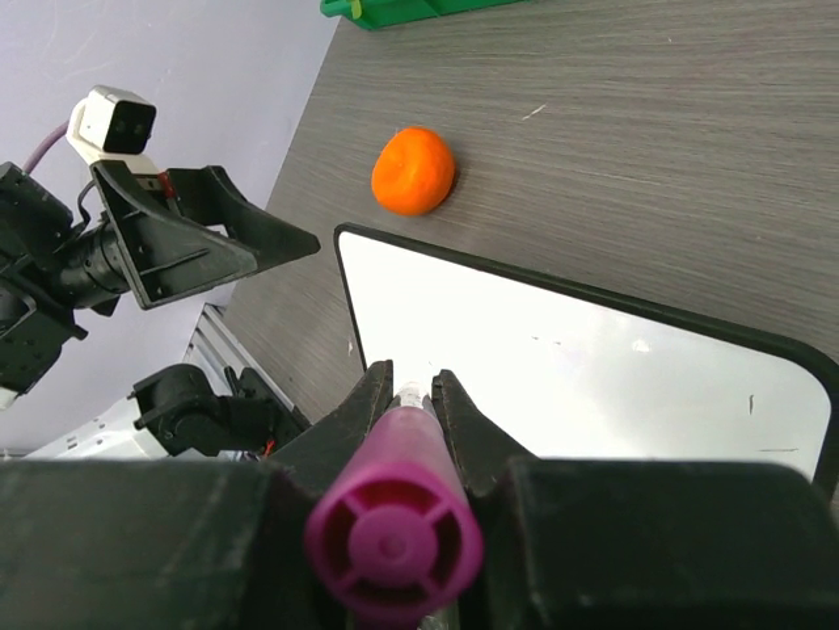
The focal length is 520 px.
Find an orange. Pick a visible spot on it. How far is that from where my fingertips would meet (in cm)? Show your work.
Where the fingertips would meet: at (411, 376), depth ~ 14.9 cm
Orange: at (412, 177), depth ~ 45.5 cm
Ahead = object depth - fingertip depth = 45.5 - 14.9 = 30.6 cm
Right of the fingertips ~ -0.5 cm
Down from the fingertips ~ -13.9 cm
Distance = sqrt(ahead**2 + right**2 + down**2) = sqrt(30.6**2 + (-0.5)**2 + (-13.9)**2) = 33.6 cm
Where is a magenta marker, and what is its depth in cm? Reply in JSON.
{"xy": [395, 544], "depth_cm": 5.3}
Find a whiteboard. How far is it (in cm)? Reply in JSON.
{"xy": [584, 379], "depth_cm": 22.7}
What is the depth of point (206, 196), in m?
0.433
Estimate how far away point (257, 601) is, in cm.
3.8
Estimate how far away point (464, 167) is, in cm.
48.5
